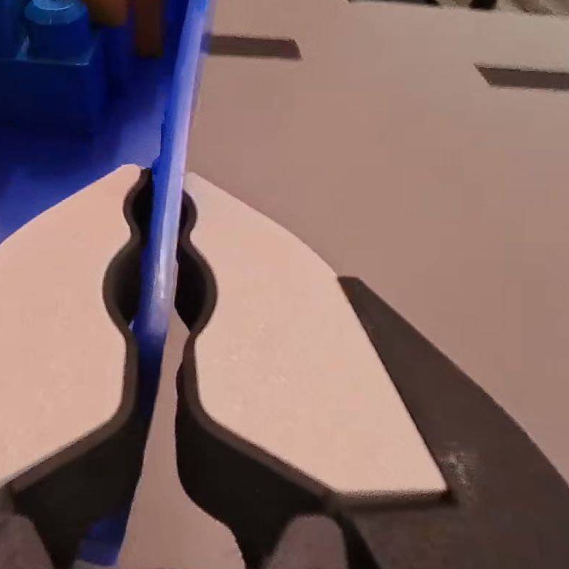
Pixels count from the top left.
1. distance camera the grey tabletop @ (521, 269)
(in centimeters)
45.2 cm
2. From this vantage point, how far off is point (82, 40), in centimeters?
22.0 cm
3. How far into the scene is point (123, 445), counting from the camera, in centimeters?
7.1 cm
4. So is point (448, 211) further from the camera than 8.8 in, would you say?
yes
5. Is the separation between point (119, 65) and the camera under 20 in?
yes
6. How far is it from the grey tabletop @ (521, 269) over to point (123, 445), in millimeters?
420 mm
